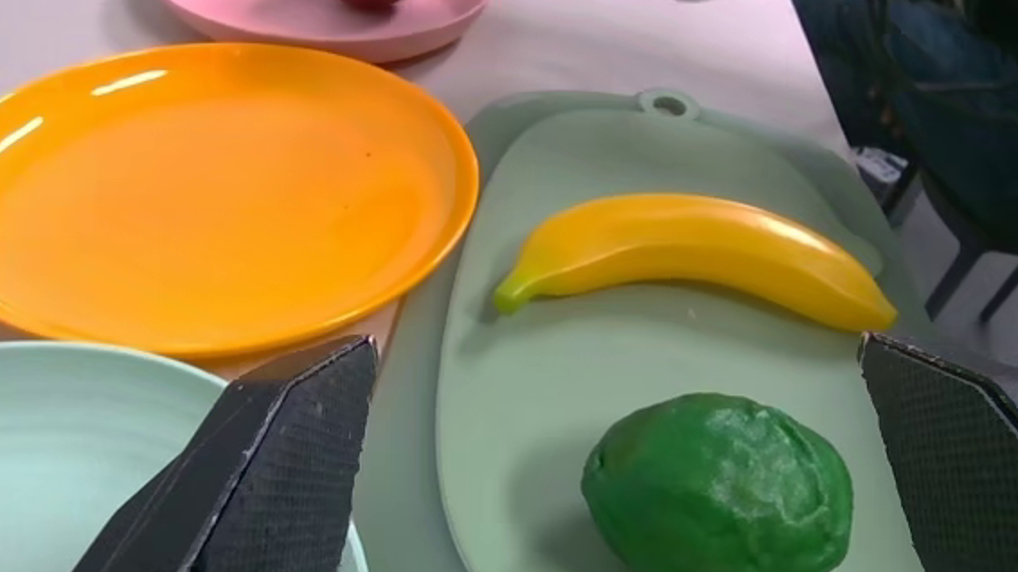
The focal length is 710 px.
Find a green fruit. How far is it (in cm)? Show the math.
Location: (722, 499)
Edge pixels: (585, 500), (851, 500)
Apparent span = 851 - 585 = 266 px
Real span: about 6.6 cm
Distance from the camera = focal length * real span / apparent span = 710 * 6.6 / 266 = 17.6 cm
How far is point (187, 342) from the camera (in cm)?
22.6
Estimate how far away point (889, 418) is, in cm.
9.3
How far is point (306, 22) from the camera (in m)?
0.401
